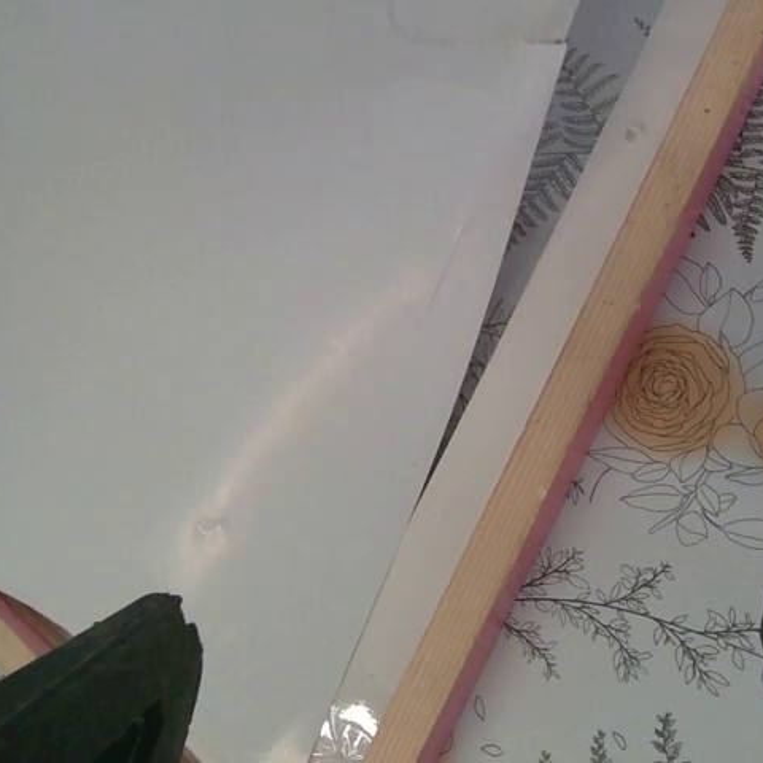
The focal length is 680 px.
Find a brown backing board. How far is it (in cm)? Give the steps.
Pixel: (515, 520)
Edge pixels: (555, 366), (612, 394)
Size in the image = √((612 - 555)² + (394 - 366)²) = 64 px
Real size ≈ 1.9 cm
Distance = focal length × real size / size in the image = 680 × 1.9 / 64 = 20.2 cm
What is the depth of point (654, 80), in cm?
22.7
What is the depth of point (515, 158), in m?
0.242
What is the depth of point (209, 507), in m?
0.262
